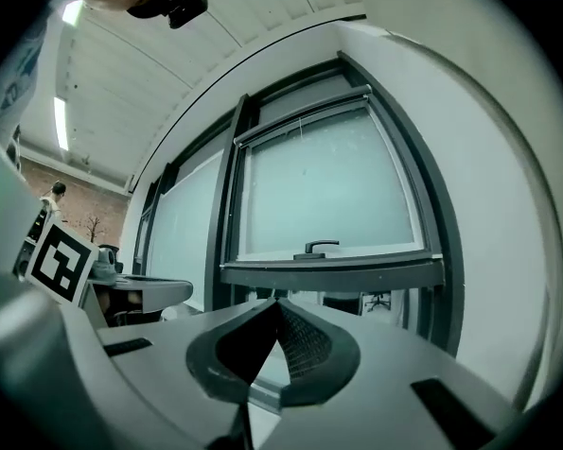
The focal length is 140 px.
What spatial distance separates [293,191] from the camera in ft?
2.12

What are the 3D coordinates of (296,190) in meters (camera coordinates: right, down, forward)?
(0.069, -0.157, 0.638)

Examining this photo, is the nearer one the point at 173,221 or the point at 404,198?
the point at 404,198

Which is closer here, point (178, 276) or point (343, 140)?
point (343, 140)

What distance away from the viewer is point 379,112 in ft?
1.46

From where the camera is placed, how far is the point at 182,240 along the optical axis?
1028mm

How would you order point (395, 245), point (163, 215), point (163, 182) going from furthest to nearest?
point (163, 182) > point (163, 215) > point (395, 245)

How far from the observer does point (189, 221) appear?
1.03m

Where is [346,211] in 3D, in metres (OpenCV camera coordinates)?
(0.244, -0.052, 0.509)

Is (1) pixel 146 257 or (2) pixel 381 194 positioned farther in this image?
(1) pixel 146 257

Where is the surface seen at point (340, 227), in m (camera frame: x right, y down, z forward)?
(0.216, 0.008, 0.507)

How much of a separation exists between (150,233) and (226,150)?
5.393 ft

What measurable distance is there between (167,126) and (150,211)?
117.6 centimetres

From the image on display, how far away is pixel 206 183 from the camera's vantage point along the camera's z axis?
3.401 feet

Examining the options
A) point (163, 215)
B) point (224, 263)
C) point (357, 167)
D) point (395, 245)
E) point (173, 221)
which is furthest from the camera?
point (163, 215)

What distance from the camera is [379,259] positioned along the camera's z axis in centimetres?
35.6

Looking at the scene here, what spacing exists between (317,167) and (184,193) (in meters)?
1.31

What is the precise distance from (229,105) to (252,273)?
157.7cm

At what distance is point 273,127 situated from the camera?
717 millimetres

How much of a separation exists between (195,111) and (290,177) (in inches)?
57.65

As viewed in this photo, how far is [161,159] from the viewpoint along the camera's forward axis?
1704mm

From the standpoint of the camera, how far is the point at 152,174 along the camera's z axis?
197.6cm

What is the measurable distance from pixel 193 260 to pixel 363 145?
118.5cm
